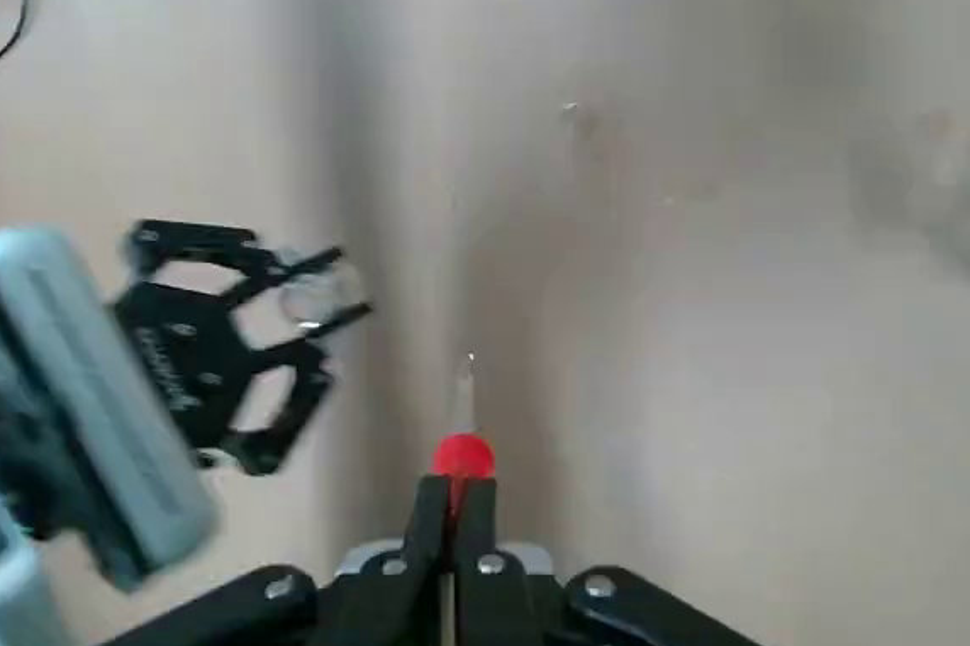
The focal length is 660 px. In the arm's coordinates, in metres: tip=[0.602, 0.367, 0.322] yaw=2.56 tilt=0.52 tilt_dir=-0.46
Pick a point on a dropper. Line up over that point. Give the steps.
Dropper: at (463, 458)
Spot straight below the gripper: (725, 286)
Error right in the image ≈ -0.004 m
Error up in the image ≈ 0.009 m, ignoring height (the point only appears below the landing spot because of the viewpoint)
Image right, in the arm's axes = (cos(yaw), sin(yaw)) = (cos(2.56), sin(2.56)) = (-0.836, 0.549)
Image up, in the arm's axes = (-sin(yaw), cos(yaw)) = (-0.549, -0.836)
Move = error right · image right + error up · image up = -0.004 · (-0.836, 0.549) + 0.009 · (-0.549, -0.836) = (-0.002, -0.010) m
Goal = tip + move = (0.602, 0.367) + (-0.002, -0.010) = (0.600, 0.357) m
Length of the move = √((-0.002)² + (-0.010)²) = 0.010 m
Lined up to begin with (within 0.02 m)? 0.010 < 0.02, so yes
